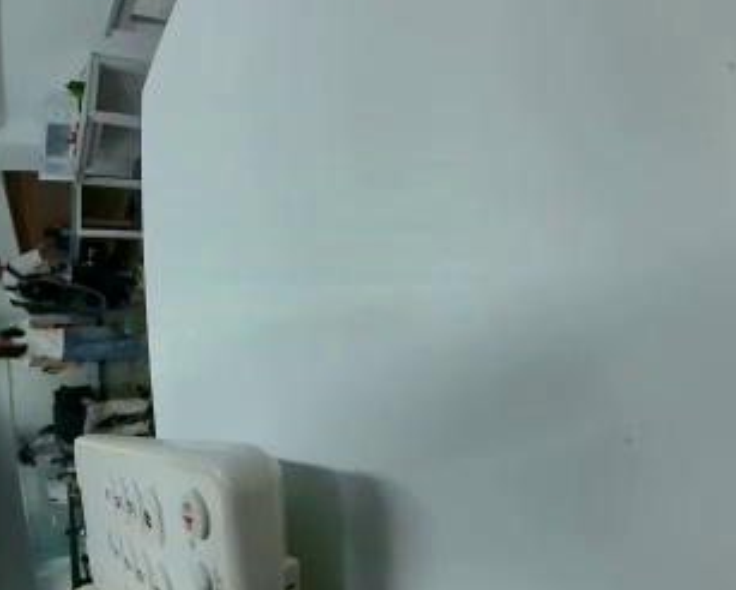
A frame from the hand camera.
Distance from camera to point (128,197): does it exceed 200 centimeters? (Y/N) Y.
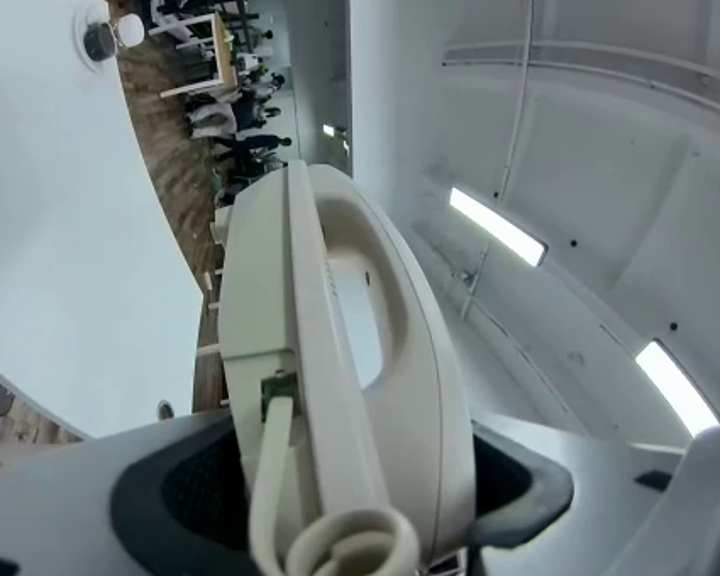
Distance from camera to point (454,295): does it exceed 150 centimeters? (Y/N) Y.
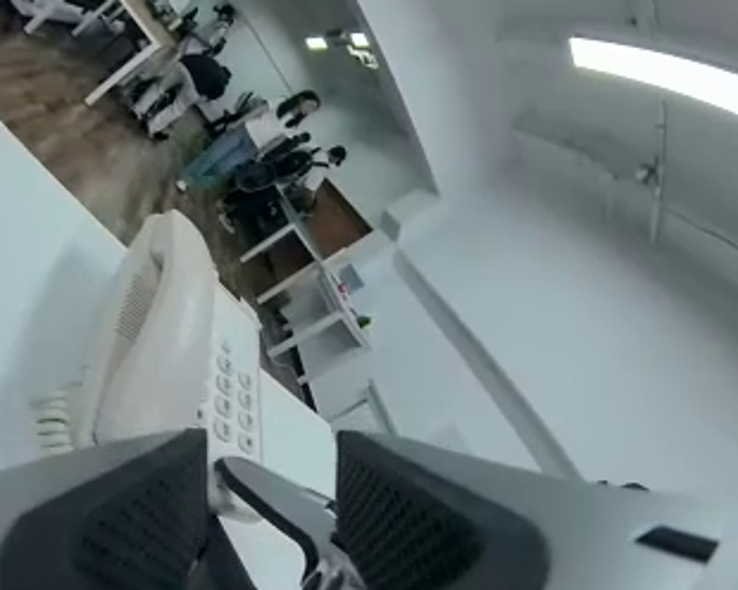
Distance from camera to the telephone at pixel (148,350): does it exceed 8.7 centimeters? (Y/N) Y.
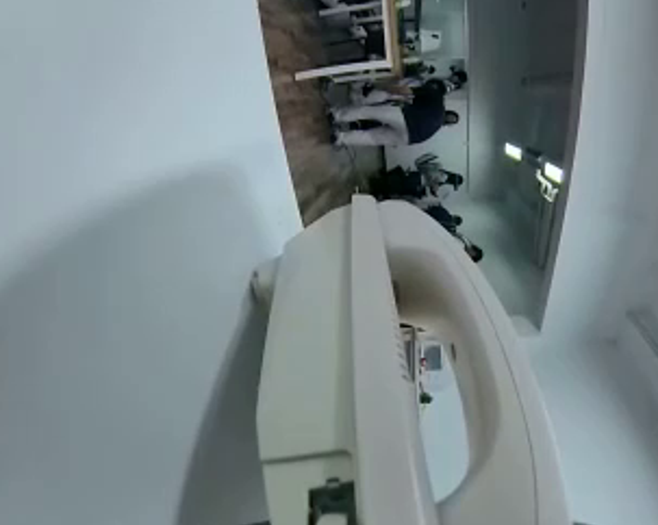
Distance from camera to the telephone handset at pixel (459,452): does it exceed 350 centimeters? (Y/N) N.
